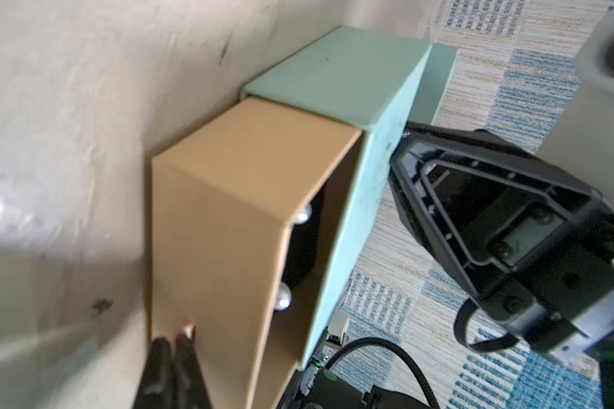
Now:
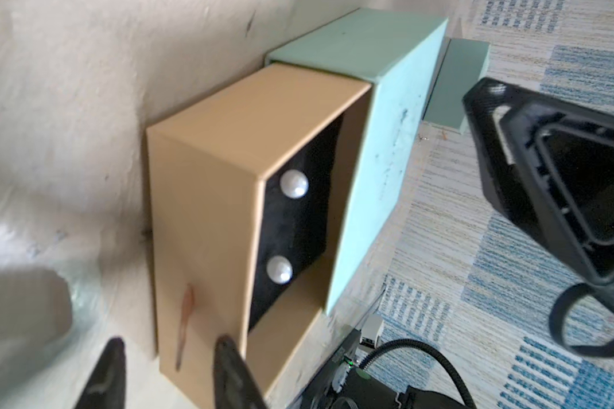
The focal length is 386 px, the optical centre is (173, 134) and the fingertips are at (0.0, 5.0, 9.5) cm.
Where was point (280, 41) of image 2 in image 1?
[258, 68]
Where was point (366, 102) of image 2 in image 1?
[359, 150]
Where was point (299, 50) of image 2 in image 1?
[279, 82]
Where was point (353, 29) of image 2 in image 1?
[336, 55]
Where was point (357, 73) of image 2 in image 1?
[346, 117]
